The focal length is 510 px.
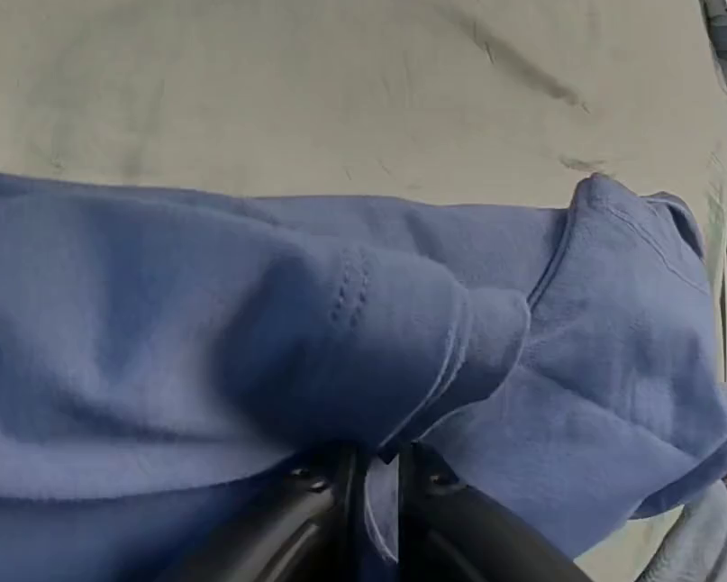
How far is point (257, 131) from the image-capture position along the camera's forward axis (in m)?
0.124

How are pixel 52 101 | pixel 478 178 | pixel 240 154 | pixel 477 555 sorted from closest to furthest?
pixel 477 555
pixel 52 101
pixel 240 154
pixel 478 178

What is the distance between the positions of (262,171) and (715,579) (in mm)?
363

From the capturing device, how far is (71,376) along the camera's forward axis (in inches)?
3.10

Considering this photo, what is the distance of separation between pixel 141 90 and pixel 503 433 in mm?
120

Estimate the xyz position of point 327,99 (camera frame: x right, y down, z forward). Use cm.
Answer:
(-1.1, -5.4, 13.7)

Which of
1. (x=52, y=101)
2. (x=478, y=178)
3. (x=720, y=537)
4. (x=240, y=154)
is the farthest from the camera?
(x=720, y=537)

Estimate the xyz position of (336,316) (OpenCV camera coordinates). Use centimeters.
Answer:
(-0.5, 0.5, 9.3)

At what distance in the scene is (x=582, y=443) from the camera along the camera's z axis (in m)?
0.128

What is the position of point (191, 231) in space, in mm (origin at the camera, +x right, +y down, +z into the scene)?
(-32, -10, 90)

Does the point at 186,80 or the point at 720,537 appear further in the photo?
the point at 720,537

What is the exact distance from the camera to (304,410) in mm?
100

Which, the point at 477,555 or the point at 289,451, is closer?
the point at 477,555

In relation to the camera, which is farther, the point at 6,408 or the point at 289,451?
the point at 289,451

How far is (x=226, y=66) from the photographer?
11.9 cm

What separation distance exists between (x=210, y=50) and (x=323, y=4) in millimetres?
43

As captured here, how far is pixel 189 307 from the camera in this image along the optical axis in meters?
0.090

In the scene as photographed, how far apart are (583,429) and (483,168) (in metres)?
0.098

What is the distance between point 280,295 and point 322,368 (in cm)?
1.6

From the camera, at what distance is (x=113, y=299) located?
0.084 metres

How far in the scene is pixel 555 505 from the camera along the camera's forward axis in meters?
0.121

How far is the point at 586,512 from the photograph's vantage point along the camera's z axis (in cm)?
12.6
